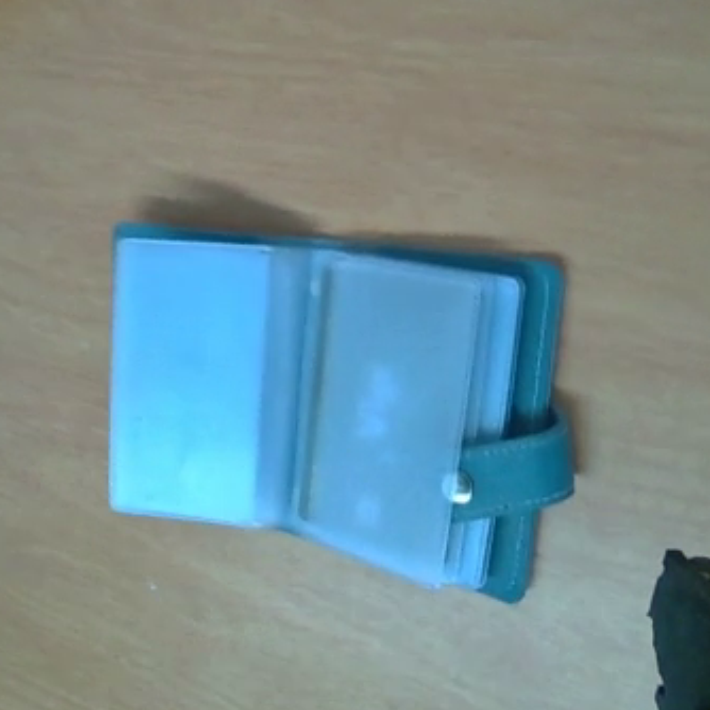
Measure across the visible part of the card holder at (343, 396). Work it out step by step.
Real size ~ 14.6 cm
Opposite edges: (111, 391), (564, 434)
Size in pixels = sqrt((564 - 111)**2 + (434 - 391)**2) = 455 px
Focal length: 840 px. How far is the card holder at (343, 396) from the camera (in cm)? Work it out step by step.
Depth = focal length * real size / size in pixels = 840 * 14.6 / 455 = 27.0 cm
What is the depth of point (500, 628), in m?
0.259
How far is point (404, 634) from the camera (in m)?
0.276
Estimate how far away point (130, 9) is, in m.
0.306
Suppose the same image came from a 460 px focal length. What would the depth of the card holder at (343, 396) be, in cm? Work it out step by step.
Depth = focal length * real size / size in pixels = 460 * 14.6 / 455 = 14.8 cm
